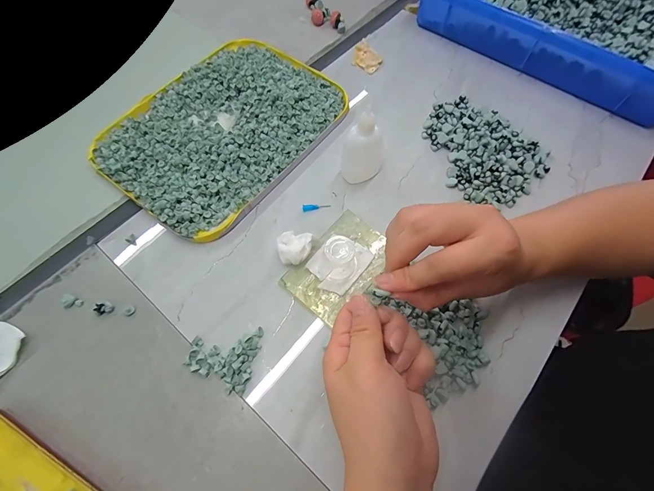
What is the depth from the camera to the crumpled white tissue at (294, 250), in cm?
30.9
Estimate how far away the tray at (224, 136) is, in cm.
37.6
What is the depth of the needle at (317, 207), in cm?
33.8
